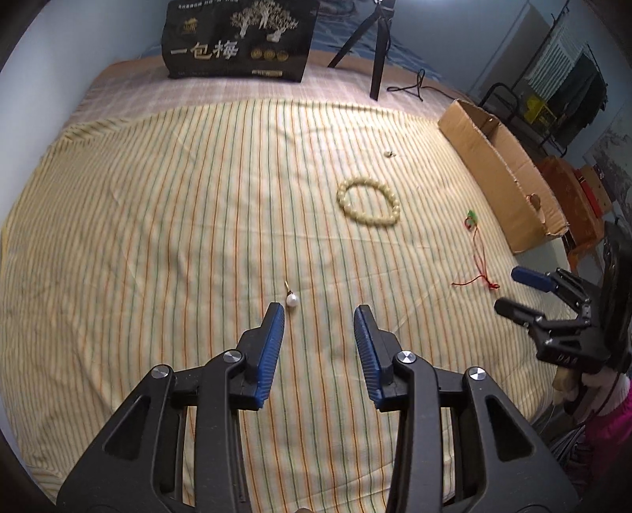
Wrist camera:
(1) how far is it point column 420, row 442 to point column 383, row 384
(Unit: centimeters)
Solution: 2.6 cm.
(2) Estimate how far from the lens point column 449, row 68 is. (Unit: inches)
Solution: 53.4 in.
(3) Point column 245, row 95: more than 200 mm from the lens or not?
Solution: Yes.
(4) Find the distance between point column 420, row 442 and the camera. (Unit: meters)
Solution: 0.037 m.
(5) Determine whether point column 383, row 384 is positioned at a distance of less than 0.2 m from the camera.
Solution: Yes.
